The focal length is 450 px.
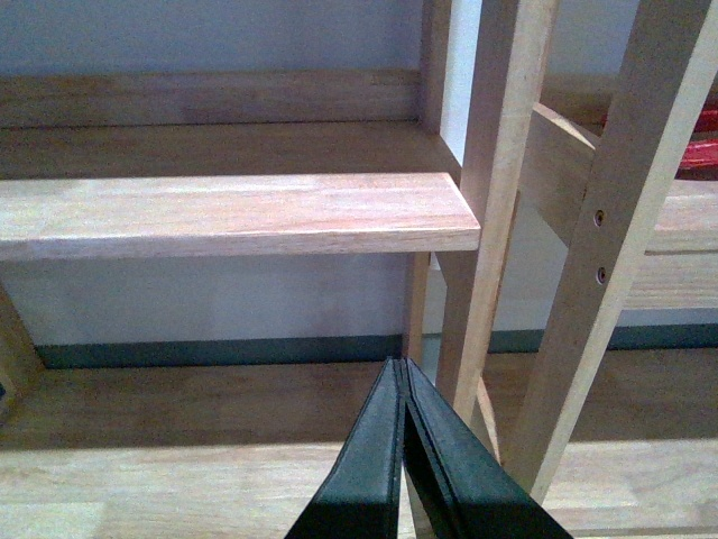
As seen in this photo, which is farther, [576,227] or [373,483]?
[576,227]

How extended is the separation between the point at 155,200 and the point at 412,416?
331 millimetres

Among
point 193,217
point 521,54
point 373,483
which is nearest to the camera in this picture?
point 373,483

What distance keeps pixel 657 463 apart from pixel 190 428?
27.00 inches

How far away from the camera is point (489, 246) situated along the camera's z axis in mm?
311

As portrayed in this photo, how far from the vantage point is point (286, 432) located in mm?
671

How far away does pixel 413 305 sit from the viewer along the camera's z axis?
0.679 meters

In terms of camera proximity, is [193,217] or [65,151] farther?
[65,151]

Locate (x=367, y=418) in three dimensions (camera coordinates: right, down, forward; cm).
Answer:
(0.2, 2.5, 7.8)

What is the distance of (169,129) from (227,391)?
42.3cm

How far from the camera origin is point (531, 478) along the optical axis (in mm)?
496

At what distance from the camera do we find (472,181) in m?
0.323

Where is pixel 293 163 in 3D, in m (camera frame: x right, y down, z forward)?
(-0.062, -0.105, 0.426)

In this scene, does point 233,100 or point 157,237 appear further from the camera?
point 233,100

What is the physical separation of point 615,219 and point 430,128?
252 mm

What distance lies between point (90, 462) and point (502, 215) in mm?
657

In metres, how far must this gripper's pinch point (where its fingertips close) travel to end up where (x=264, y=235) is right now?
0.220

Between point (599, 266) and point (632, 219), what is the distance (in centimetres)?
5.2

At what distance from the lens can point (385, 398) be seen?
0.083 m

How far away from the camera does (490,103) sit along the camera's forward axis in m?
0.277

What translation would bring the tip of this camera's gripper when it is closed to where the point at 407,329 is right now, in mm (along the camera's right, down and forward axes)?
(72, 68, 628)

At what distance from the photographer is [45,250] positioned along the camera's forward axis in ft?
0.995

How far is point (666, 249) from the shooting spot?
327 millimetres

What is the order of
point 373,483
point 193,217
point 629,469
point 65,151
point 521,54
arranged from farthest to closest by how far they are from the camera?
point 629,469
point 65,151
point 193,217
point 521,54
point 373,483

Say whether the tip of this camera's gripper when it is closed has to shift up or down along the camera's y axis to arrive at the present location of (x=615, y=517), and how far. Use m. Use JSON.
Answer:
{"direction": "down", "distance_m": 0.290}

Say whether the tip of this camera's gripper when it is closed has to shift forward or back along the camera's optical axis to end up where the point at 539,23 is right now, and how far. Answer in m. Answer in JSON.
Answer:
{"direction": "forward", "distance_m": 0.133}

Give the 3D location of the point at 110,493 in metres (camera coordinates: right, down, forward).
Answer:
(-0.331, 0.293, 0.590)
